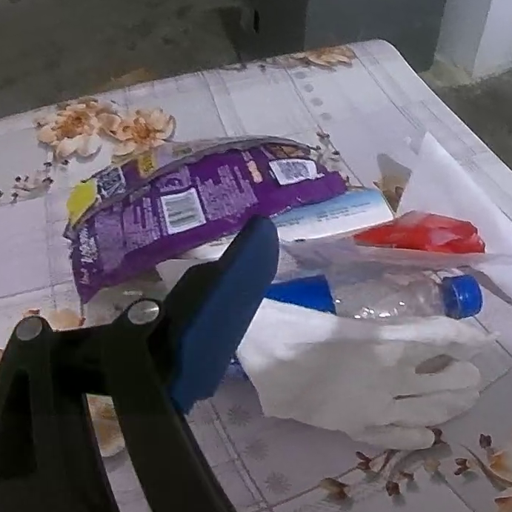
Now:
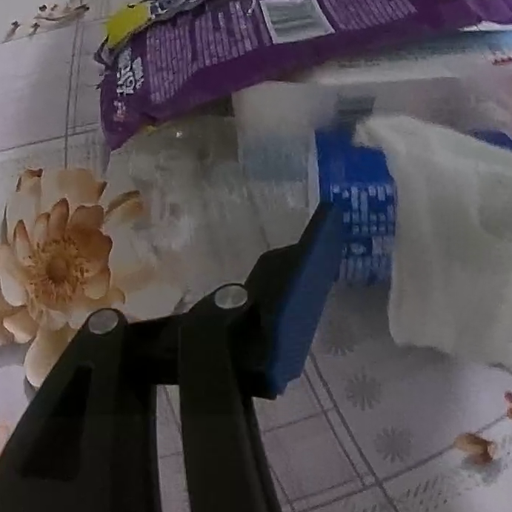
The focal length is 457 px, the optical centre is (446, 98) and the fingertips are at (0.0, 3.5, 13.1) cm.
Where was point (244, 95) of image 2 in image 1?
[160, 267]
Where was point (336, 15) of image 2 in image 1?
[207, 207]
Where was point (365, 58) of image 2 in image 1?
[227, 237]
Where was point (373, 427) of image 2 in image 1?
[265, 471]
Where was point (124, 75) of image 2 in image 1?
[85, 249]
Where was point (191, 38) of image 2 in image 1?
[121, 228]
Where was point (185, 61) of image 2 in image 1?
[119, 245]
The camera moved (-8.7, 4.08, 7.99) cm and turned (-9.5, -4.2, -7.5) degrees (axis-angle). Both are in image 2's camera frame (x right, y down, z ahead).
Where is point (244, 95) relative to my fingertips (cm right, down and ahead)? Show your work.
Match in image 1: (160, 267)
Lens distortion: too large to triangulate
Estimated depth ~ 15.6 cm
Right of the camera ~ -7.4 cm
Down from the camera ~ -0.1 cm
From the fingertips = (right, down, depth) - fingertips = (-7.4, -0.1, 15.6) - (0.0, 3.5, 13.1) = (-7.4, -3.6, 2.5) cm
Would the fingertips close on that exact spot? no
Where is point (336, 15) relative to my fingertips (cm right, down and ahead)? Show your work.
Match in image 1: (207, 207)
Lens distortion: too large to triangulate
Estimated depth ~ 18.3 cm
Right of the camera ~ -4.6 cm
Down from the camera ~ -3.4 cm
From the fingertips = (right, down, depth) - fingertips = (-4.6, -3.4, 18.3) - (0.0, 3.5, 13.1) = (-4.6, -6.9, 5.2) cm
Would the fingertips close on that exact spot? no
